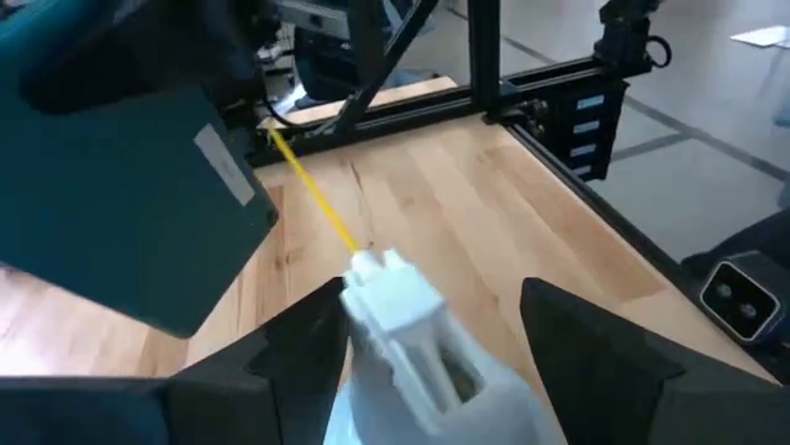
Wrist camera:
Left of the end effector or right of it, where's the yellow straw near (315, 190)? Use a full sentence.
Relative to the end effector, the yellow straw near (315, 190) falls on the left.

What's the approach-axis offset to the yellow straw near (315, 190) from the fingertips? Use a full sentence.
The forward offset of the yellow straw near (315, 190) from the gripper's fingertips along the gripper's pointing direction is 0.391 m.

